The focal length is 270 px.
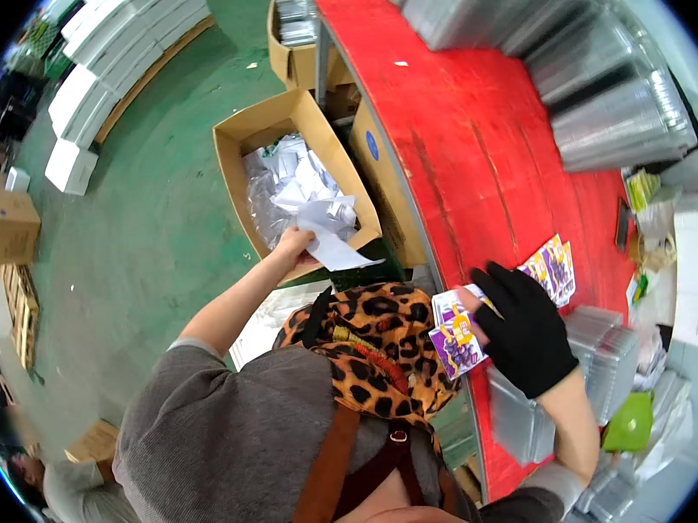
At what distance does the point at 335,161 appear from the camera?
96.8cm

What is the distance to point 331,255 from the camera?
0.511 m

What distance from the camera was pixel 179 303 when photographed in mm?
1225

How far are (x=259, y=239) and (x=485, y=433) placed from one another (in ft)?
2.969

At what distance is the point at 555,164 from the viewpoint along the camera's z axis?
441 mm

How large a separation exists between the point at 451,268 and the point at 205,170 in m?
1.368

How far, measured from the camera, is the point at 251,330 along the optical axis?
0.893 m

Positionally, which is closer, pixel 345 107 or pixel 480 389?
pixel 480 389

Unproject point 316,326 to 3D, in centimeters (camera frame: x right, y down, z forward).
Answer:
(-6.1, 12.1, 48.4)

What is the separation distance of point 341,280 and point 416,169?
1.003m

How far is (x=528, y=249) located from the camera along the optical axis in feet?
1.431

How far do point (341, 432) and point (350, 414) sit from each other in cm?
2.5

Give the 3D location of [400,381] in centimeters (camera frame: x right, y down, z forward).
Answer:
(10.1, 23.9, 48.6)

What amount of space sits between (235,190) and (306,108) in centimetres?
42.0

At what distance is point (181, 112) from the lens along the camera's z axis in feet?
3.894

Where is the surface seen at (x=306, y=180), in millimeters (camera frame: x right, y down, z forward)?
(-186, -350, 1114)

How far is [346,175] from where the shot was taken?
96.1 centimetres

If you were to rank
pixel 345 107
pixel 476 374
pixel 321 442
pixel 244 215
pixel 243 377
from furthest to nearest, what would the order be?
pixel 345 107 → pixel 244 215 → pixel 476 374 → pixel 243 377 → pixel 321 442

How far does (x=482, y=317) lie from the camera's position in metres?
0.245

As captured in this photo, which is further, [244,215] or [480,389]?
[244,215]

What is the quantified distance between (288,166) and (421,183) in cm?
85.8

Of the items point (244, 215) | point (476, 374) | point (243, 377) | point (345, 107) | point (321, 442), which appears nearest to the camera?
point (321, 442)

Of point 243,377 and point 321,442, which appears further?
point 243,377
